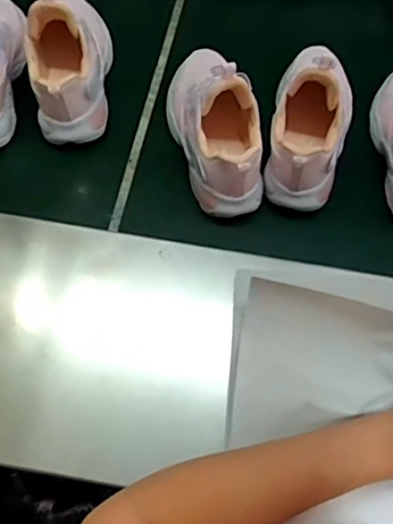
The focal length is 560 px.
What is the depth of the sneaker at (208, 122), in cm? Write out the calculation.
Edges: (198, 49), (235, 216)
True size across the line of sight ~ 18.4 cm
Size in pixels = sqrt((235 - 198)**2 + (216 - 49)**2) = 171 px
Depth = focal length * true size / size in pixels = 560 * 18.4 / 171 = 60.3 cm
